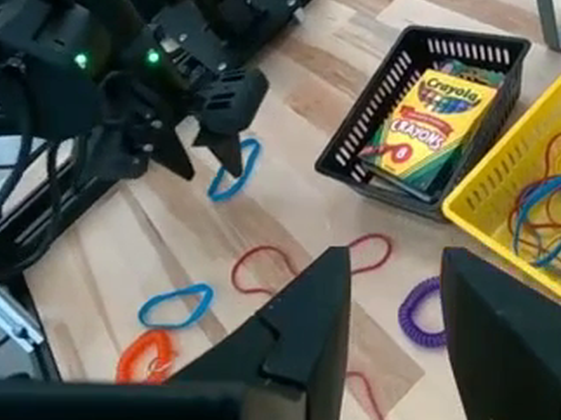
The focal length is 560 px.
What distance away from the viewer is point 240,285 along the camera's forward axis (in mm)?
485

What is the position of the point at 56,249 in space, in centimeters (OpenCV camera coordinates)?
(-23.8, 4.0, 63.9)

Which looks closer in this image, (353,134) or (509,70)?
(509,70)

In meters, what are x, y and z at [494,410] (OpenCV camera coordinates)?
(0.030, 0.028, 0.077)

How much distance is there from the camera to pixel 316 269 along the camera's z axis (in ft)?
0.306

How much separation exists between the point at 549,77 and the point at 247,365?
448mm

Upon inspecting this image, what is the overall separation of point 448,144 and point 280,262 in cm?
16.9

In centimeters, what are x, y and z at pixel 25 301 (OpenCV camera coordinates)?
(-26.0, 9.2, 61.9)

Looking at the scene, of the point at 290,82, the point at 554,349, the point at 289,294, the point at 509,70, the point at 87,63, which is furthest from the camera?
the point at 290,82

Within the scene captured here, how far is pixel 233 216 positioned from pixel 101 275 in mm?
151

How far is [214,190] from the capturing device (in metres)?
0.563

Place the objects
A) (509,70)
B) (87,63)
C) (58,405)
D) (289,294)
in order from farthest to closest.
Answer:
(509,70), (87,63), (289,294), (58,405)

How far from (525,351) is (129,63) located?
38.7 cm

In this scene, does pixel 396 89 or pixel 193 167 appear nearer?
pixel 396 89

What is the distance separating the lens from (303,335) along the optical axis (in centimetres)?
7.0

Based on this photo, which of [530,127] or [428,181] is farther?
[428,181]

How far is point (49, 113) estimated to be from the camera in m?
0.353

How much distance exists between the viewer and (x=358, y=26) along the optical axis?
583 millimetres

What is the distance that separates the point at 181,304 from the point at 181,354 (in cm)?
4.6

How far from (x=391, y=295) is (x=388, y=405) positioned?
0.249ft

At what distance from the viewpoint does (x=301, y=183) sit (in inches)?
20.07

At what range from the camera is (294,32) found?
633 millimetres

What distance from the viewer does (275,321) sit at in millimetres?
74
